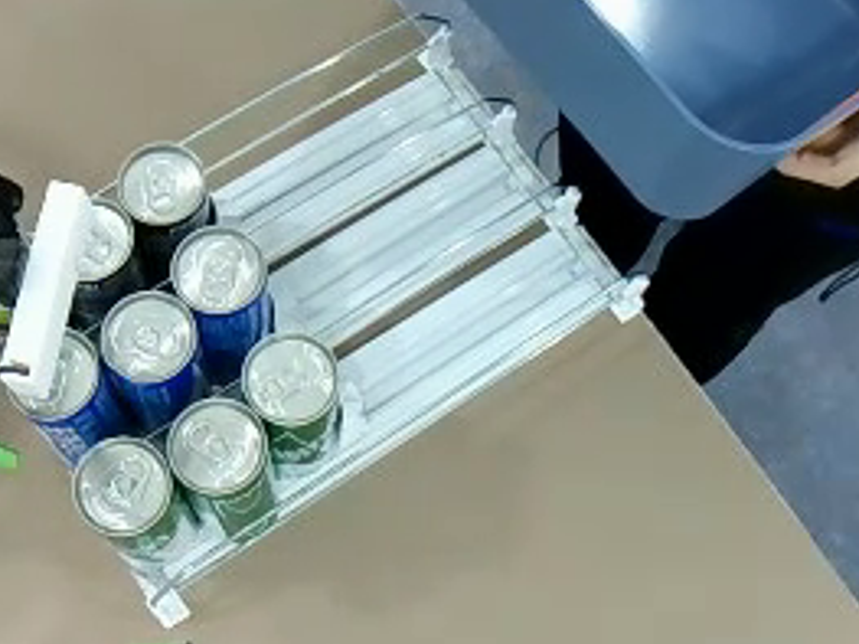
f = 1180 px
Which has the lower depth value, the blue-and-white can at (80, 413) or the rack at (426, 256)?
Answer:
the blue-and-white can
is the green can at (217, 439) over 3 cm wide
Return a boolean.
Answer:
true
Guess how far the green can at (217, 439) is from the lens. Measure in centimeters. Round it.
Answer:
59 cm
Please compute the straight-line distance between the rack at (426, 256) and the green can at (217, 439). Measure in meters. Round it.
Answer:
0.24 m
